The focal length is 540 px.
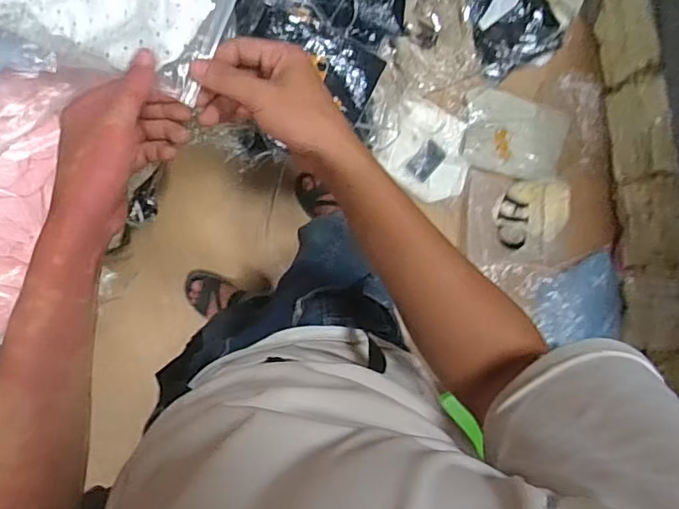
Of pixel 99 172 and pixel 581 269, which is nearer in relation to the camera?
pixel 99 172

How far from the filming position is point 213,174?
1340mm

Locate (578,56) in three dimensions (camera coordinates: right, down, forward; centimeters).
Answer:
(60.0, -50.0, 137.7)

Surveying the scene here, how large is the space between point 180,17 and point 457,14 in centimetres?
104.8

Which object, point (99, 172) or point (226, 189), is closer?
point (99, 172)

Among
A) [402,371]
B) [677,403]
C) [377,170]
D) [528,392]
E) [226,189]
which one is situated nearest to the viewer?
[677,403]

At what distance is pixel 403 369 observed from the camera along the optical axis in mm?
510

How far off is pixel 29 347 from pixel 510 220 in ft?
4.114

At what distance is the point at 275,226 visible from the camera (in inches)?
54.18

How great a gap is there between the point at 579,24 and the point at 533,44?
0.381ft

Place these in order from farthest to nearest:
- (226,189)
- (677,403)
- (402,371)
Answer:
(226,189) > (402,371) > (677,403)

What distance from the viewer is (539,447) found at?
306 mm

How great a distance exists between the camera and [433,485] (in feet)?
0.807

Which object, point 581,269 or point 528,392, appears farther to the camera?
point 581,269

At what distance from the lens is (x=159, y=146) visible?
0.449 metres

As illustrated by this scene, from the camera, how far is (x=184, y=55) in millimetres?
422

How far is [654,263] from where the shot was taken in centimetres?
135.2

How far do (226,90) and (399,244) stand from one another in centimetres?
18.1

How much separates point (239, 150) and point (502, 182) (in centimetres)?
68.4

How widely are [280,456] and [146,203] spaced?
1035 millimetres

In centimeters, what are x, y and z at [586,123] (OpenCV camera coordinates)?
(64.1, -34.3, 142.3)

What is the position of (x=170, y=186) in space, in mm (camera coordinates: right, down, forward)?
(-432, -172, 1339)

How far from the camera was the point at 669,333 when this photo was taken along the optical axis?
1.341m
